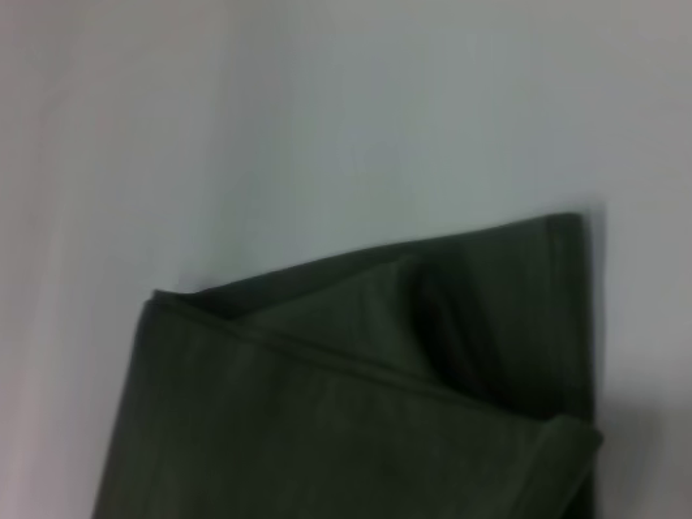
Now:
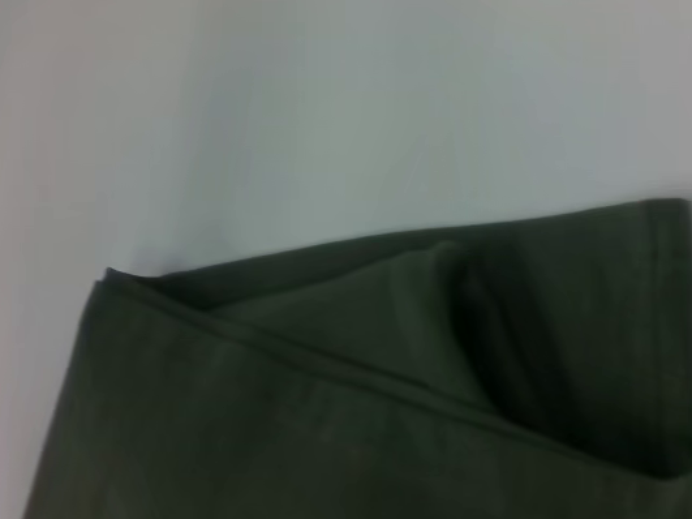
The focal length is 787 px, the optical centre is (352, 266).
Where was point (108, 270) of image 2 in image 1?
[155, 291]
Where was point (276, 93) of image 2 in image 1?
[279, 133]
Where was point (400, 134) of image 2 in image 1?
[375, 166]
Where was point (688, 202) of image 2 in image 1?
[580, 215]
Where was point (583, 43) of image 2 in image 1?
[506, 88]
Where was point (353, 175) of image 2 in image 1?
[341, 200]
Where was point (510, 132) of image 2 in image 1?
[456, 161]
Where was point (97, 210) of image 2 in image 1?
[142, 238]
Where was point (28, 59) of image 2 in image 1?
[75, 108]
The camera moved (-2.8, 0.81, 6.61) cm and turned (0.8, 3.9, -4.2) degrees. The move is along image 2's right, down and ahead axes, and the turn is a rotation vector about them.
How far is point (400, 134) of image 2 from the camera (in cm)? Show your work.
In image 1: (375, 166)
Lens distortion: small
Without the rotation = (375, 166) rotated by (-0.8, -3.9, 4.2) degrees = (328, 177)
Shift in x = 328 - 400 = -72 px
Pixels from centre = 328 - 352 = -24 px
Depth = (focal length · move right - pixels from centre · move ahead) / shift = (787 · (-2.8) - (-24) · 6.61) / (-72) = (-2203.6 - (-158.64)) / (-72) = -2044.96 / (-72) = 28.4 cm
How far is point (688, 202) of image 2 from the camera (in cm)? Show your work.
In image 1: (580, 215)
Lens distortion: small
Without the rotation = (580, 215) rotated by (-0.8, -3.9, 4.2) degrees = (526, 241)
Shift in x = 526 - 688 = -162 px
Pixels from centre = 526 - 352 = 174 px
Depth = (focal length · move right - pixels from centre · move ahead) / shift = (787 · (-2.8) - 174 · 6.61) / (-162) = (-2203.6 - 1150.14) / (-162) = -3353.74 / (-162) = 20.7 cm
